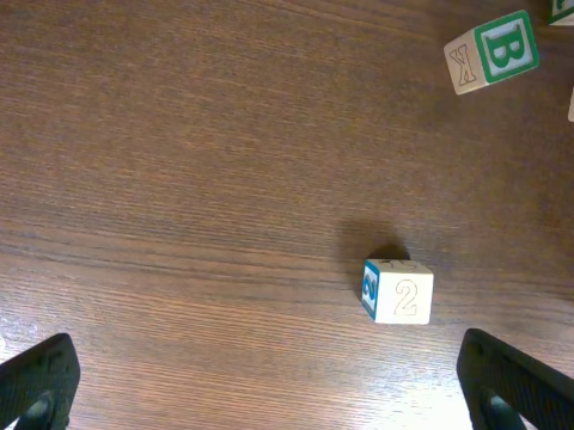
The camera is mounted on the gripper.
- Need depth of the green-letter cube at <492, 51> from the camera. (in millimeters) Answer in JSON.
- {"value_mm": 202}
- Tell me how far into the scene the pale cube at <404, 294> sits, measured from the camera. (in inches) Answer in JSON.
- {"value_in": 8.4}
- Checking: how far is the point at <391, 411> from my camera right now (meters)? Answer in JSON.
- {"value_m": 0.256}
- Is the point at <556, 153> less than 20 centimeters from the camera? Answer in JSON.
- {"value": false}
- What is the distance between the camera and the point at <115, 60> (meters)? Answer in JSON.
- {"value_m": 0.215}
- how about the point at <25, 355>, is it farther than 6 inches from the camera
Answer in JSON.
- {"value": false}
